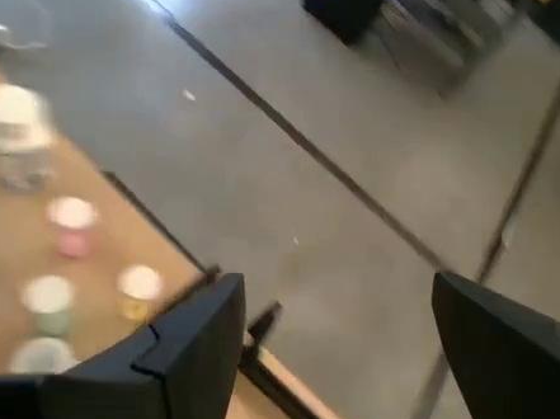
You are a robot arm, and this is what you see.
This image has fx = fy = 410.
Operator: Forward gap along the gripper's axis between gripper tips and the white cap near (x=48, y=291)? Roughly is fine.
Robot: 14 cm
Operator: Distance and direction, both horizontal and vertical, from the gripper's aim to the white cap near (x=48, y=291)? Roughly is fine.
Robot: left 18 cm, down 9 cm
